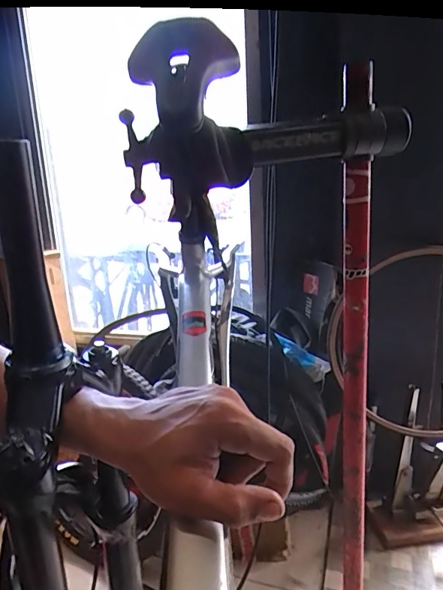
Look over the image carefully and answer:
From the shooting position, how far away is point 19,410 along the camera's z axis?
330 millimetres

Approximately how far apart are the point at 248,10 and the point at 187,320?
4.552 ft

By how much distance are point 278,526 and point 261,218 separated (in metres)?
1.035

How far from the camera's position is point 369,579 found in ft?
4.475

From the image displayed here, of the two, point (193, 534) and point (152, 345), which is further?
point (152, 345)

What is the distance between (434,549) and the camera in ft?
4.707

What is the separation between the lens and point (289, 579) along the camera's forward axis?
140.1cm

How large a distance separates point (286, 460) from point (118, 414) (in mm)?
128

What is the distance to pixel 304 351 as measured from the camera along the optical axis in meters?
1.468

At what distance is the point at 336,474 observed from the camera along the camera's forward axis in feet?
5.380

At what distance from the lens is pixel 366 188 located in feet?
2.156

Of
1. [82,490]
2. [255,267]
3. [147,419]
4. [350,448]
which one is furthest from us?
[255,267]

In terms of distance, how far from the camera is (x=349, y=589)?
2.939 feet

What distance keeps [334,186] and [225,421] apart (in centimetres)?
91.8

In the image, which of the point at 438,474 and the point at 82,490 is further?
the point at 438,474

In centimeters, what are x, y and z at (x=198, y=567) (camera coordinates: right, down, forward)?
(-1.4, 16.1, 25.9)

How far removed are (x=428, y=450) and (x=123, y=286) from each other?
1.625 m

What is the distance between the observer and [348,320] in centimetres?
71.8

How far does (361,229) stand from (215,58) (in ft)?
1.067

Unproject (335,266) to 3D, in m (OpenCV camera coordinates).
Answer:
(0.389, -0.096, 1.498)

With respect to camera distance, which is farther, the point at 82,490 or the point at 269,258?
the point at 269,258

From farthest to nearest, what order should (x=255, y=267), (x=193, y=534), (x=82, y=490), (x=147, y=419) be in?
(x=255, y=267) → (x=82, y=490) → (x=147, y=419) → (x=193, y=534)

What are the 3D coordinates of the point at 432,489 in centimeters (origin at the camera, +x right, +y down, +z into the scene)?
(70.0, 64.5, 145.5)
